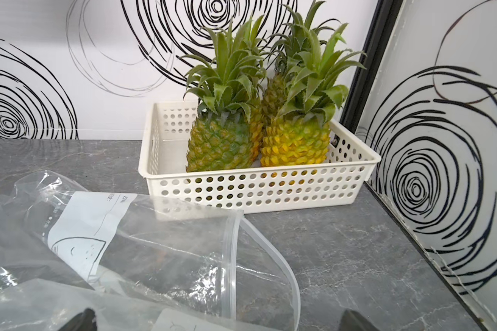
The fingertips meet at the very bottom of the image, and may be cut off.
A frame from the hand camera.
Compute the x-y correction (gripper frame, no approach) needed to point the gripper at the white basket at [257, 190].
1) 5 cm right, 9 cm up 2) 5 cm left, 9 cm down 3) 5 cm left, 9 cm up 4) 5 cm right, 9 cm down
4
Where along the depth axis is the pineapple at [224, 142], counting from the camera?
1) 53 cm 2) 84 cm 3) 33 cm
3
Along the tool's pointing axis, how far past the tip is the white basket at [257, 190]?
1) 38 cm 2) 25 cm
2
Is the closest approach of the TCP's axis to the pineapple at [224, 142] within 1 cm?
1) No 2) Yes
1
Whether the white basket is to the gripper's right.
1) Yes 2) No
1
